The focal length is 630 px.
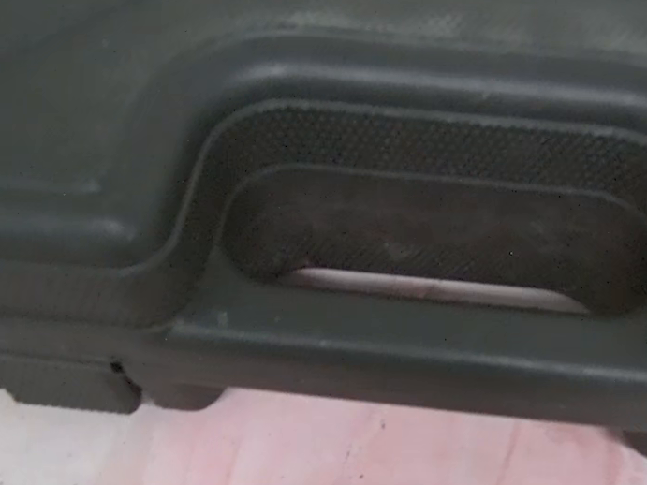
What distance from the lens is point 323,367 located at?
11.2 centimetres

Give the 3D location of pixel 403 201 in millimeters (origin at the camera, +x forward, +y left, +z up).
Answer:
(136, -18, 7)

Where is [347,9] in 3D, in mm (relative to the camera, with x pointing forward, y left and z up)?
(127, -6, 40)

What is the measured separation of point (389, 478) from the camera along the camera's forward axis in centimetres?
13.6

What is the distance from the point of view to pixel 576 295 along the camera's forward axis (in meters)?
0.148

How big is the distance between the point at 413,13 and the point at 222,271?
0.058m

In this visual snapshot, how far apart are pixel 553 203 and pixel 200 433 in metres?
0.093

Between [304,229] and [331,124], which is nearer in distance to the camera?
[331,124]

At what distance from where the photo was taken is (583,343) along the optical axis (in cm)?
10.4

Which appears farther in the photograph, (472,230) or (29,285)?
(472,230)

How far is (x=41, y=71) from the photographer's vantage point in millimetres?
123

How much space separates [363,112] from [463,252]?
0.041 metres

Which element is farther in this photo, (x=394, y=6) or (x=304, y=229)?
(x=304, y=229)

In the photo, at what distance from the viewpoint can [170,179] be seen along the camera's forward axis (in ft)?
0.364

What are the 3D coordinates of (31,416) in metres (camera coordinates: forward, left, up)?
(0.154, 0.068, -0.039)

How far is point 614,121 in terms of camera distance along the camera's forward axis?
0.374 feet

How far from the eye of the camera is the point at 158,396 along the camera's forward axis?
0.454 feet

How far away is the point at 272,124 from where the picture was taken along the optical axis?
127 mm

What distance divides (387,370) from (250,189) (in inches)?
1.81

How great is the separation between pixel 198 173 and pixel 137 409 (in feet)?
0.212

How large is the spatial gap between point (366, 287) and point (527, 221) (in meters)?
0.046
